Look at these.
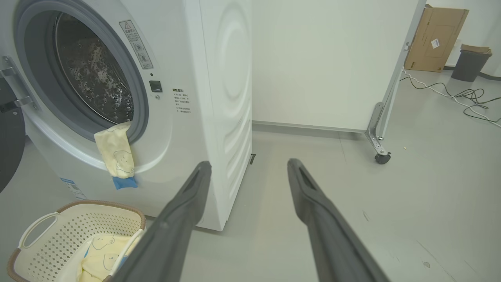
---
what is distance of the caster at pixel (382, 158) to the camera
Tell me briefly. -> Roughly 87.9 centimeters.
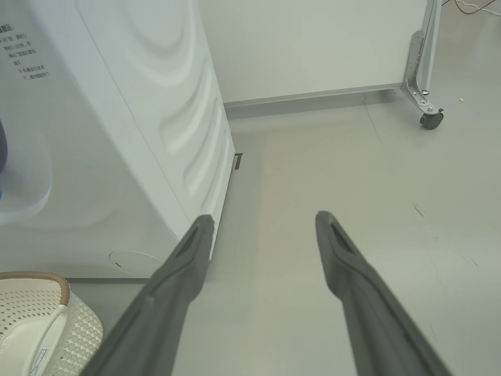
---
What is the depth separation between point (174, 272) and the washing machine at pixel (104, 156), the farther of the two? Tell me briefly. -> Roughly 23.0 centimeters farther from the camera.
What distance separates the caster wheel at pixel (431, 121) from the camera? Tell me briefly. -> It's about 73.3 centimeters away.
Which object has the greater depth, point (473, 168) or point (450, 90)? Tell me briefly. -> Probably point (450, 90).
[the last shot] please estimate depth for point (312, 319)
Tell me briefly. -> I'd say 44.6 centimeters.
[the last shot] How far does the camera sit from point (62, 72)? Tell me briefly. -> Roughly 23.9 centimeters from the viewpoint.
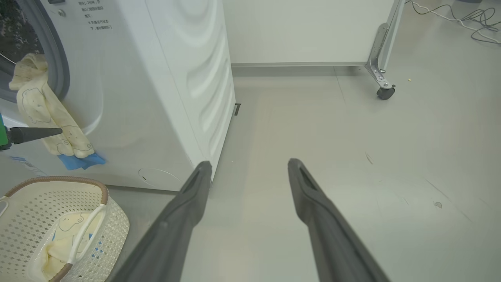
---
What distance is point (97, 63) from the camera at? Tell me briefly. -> Maybe 25.7 centimeters.
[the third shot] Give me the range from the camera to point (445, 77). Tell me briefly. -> Point (445, 77) sits about 86.1 centimeters away.
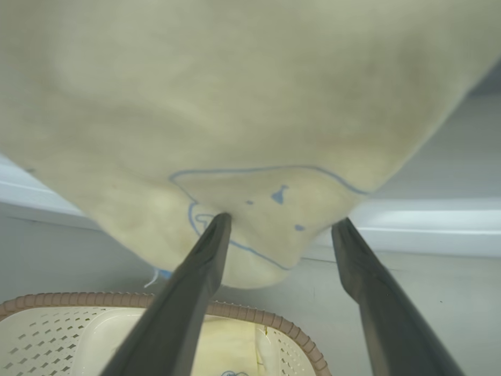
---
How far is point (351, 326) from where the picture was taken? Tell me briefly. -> Roughly 35.7 centimeters.
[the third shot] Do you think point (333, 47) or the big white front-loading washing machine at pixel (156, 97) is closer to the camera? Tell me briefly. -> Pretty sure it's the big white front-loading washing machine at pixel (156, 97).
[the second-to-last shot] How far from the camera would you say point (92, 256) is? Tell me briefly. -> The camera is 36.0 centimeters from point (92, 256).
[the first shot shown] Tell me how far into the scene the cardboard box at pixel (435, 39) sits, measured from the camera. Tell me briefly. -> Depth: 182.2 centimeters.
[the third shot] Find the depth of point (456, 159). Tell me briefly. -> Close to 56.9 centimeters.
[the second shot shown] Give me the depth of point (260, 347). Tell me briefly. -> About 43.3 centimeters.
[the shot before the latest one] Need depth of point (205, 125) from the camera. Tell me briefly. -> Looks like 47.4 centimeters.
